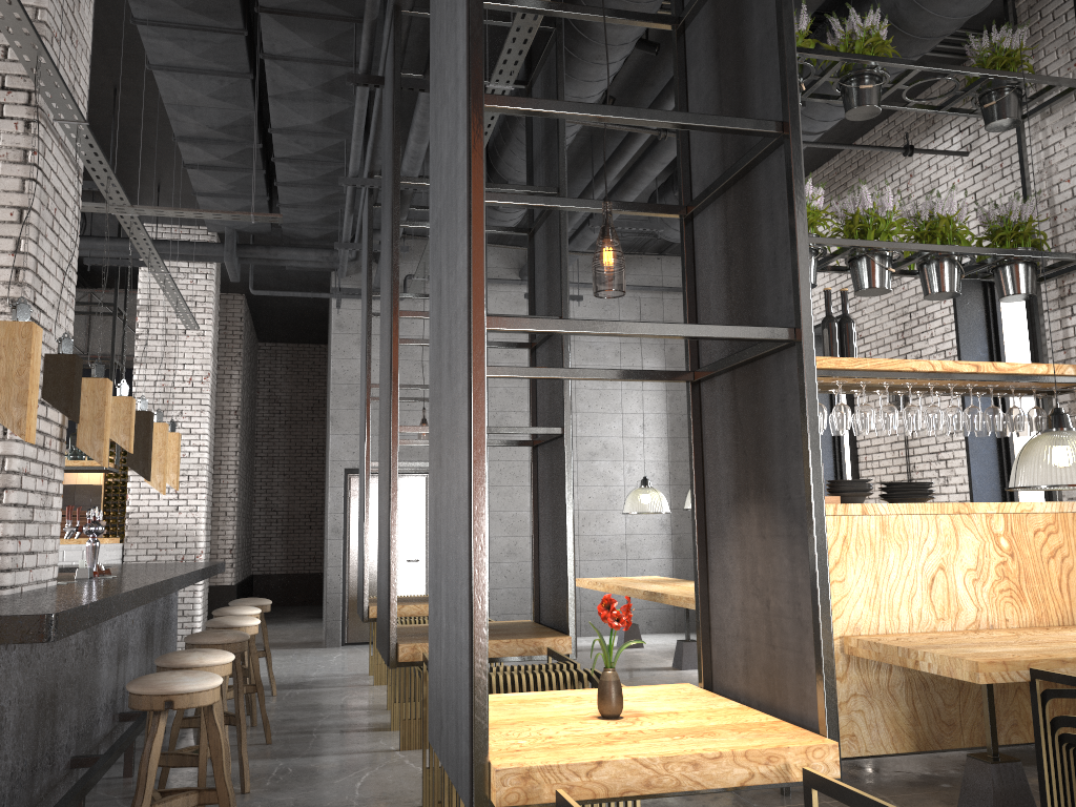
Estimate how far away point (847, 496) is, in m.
5.23
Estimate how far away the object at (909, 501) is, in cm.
532.9
